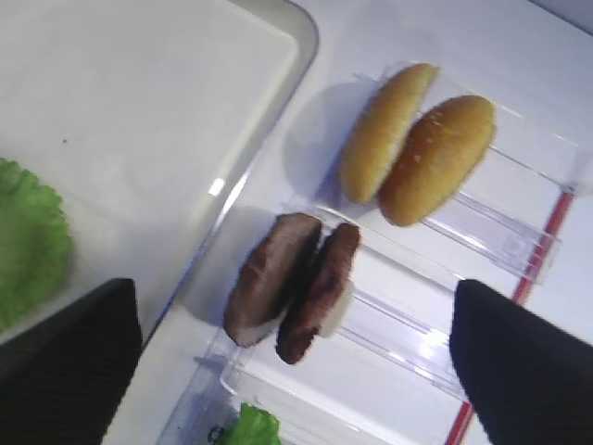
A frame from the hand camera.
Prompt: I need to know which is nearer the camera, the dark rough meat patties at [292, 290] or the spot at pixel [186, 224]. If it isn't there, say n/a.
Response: The dark rough meat patties at [292, 290]

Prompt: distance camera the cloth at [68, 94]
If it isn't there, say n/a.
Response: n/a

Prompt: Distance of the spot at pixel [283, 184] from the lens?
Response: 33.5 cm

